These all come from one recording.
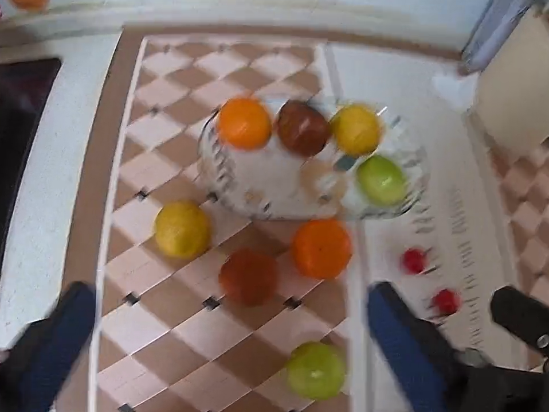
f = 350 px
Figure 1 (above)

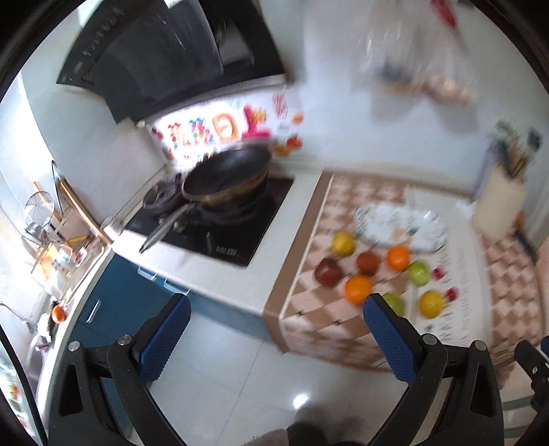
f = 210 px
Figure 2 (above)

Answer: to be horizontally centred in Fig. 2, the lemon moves left.
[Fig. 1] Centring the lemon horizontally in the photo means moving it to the right.
